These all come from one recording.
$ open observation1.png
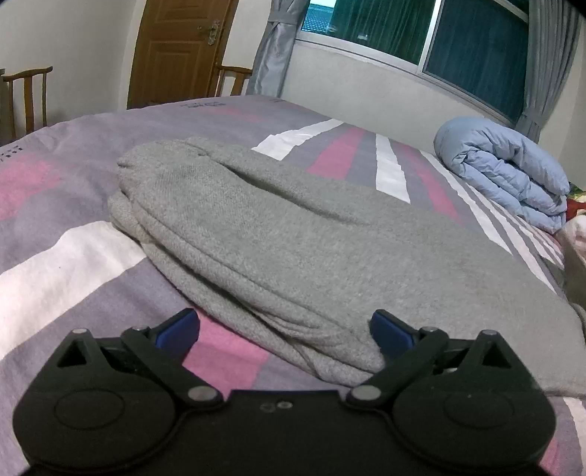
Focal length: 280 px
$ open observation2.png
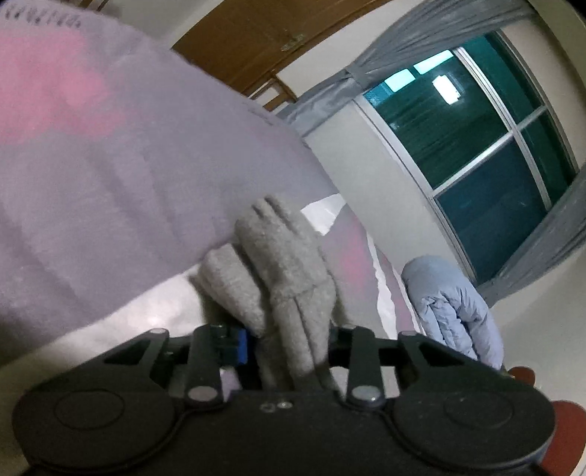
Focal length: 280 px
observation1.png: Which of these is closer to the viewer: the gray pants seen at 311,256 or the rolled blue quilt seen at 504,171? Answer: gray pants
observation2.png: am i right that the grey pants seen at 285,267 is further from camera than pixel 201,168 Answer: no
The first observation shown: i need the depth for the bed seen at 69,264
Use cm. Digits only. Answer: 12.4
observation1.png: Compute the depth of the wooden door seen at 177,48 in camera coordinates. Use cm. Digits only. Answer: 148.3
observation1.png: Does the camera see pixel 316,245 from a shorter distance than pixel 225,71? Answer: yes
